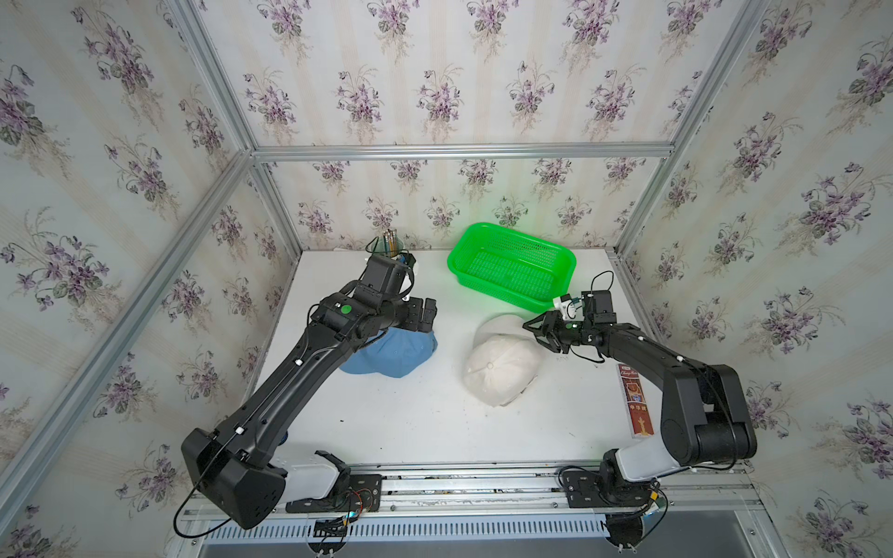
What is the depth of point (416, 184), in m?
1.081
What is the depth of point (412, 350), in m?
0.876
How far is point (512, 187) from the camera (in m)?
1.097
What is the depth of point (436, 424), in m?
0.850
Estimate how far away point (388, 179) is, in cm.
106.8
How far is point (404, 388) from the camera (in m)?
0.907
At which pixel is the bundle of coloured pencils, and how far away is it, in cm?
(390, 236), 102.2 cm
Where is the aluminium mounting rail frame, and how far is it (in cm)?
(429, 510), 73.1 cm
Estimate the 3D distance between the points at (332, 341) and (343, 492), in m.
0.382
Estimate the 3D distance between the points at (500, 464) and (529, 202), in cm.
78.7
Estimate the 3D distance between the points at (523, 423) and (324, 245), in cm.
89.3
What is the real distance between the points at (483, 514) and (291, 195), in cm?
103.3
